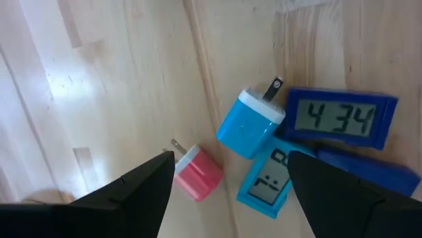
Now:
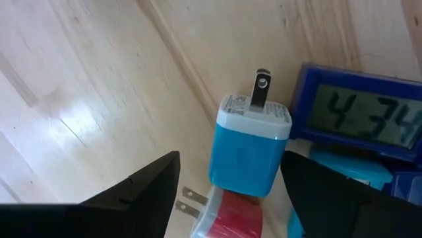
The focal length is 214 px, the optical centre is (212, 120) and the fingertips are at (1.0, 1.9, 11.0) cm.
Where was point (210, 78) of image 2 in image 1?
[215, 66]
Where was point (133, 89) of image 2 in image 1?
[158, 58]
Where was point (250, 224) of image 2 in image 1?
[210, 176]
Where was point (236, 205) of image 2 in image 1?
[205, 161]
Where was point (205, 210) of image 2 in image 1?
[183, 157]
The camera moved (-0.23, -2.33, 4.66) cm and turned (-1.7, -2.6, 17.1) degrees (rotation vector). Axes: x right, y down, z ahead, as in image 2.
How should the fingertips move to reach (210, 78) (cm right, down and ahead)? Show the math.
In image 1: (215, 66)
Lens distortion: small
Corrected for the turn = (215, 66) rotated by (1.7, 2.6, -17.1) degrees = (208, 59)
Disparity in y = 59 - 78 = -19 px
Pixels from centre = 59 - 120 = -61 px
Depth = (focal length · move down - pixels from centre · move ahead) / disparity = (214 · (-2.33) - (-61) · 4.66) / (-19) = (-498.62 - (-284.26)) / (-19) = -214.36 / (-19) = 11.3 cm
Right of the camera = (x - centre x) · depth / focal length = (210 - 212) · 11.3 / 214 = -0.1 cm
Down from the camera = (y - centre y) · depth / focal length = (78 - 120) · 11.3 / 214 = -2.2 cm
Offset = (right, down, depth) - fingertips = (-0.1, -2.2, 11.3) - (1.0, 1.9, 11.0) = (-1.1, -4.1, 0.3) cm
Would the fingertips close on that exact spot? no
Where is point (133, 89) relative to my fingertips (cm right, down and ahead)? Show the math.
In image 1: (158, 58)
Lens distortion: small
Corrected for the turn = (158, 58) rotated by (1.7, 2.6, -17.1) degrees = (151, 69)
Disparity in y = 69 - 89 = -20 px
Pixels from centre = 69 - 120 = -51 px
Depth = (focal length · move down - pixels from centre · move ahead) / disparity = (214 · (-2.33) - (-51) · 4.66) / (-20) = (-498.62 - (-237.66)) / (-20) = -260.96 / (-20) = 13.0 cm
Right of the camera = (x - centre x) · depth / focal length = (133 - 212) · 13.0 / 214 = -4.8 cm
Down from the camera = (y - centre y) · depth / focal length = (89 - 120) · 13.0 / 214 = -1.9 cm
Offset = (right, down, depth) - fingertips = (-4.8, -1.9, 13.0) - (1.0, 1.9, 11.0) = (-5.8, -3.8, 2.0) cm
Would the fingertips close on that exact spot? no
